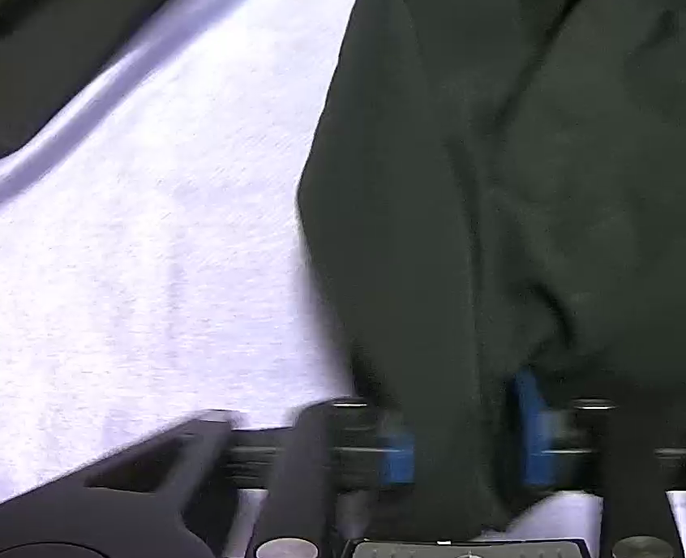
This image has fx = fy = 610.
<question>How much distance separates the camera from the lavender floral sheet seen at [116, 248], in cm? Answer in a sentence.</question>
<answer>The distance from the camera to the lavender floral sheet seen at [116, 248] is 18.8 centimeters.</answer>
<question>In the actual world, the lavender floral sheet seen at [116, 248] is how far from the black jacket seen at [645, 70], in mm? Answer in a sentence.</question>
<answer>The 3D distance between the lavender floral sheet seen at [116, 248] and the black jacket seen at [645, 70] comes to 195 millimeters.</answer>
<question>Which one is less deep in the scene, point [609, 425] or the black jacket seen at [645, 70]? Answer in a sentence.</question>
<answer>Comparing point [609, 425] and the black jacket seen at [645, 70], the smaller distance from the camera belongs to point [609, 425].</answer>
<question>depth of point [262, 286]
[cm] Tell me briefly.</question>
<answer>The distance from the camera to point [262, 286] is 18.6 centimeters.</answer>
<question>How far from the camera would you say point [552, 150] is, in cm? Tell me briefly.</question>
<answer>Point [552, 150] sits 17.6 centimeters from the camera.</answer>
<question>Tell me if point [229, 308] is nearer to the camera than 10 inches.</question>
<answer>Yes</answer>
